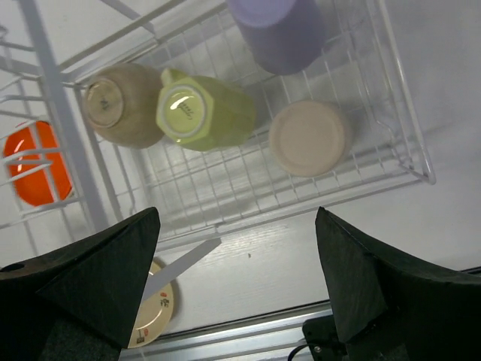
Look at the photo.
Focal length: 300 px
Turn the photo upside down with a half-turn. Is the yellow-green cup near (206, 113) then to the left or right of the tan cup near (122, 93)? Left.
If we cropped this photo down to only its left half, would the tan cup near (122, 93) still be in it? Yes.
